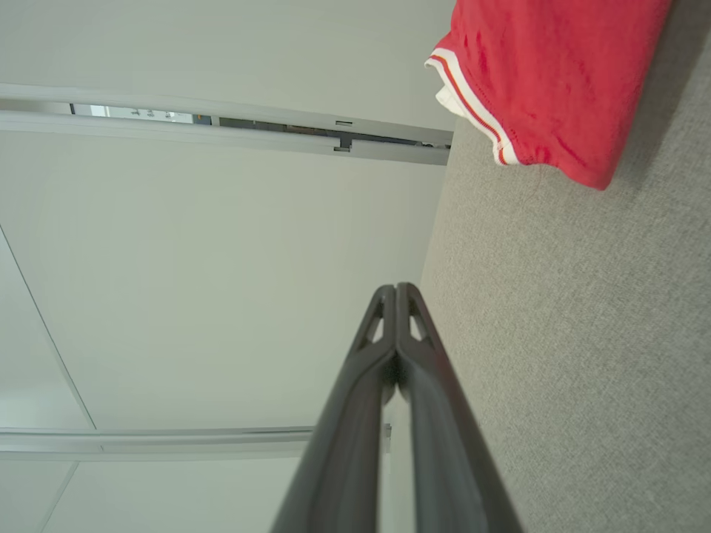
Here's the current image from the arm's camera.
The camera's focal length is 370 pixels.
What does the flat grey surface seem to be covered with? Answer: It seems to be covered with a woven textile or low carpet.
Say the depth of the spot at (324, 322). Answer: I'd say 107.1 centimetres.
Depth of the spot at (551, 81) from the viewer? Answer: 16.3 centimetres.
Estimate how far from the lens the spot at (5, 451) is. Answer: About 134.4 centimetres from the camera.
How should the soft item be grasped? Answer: Pinch an edge or fold gently.
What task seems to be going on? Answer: The gripper seems to be about to pick up or fold a piece of fabric.
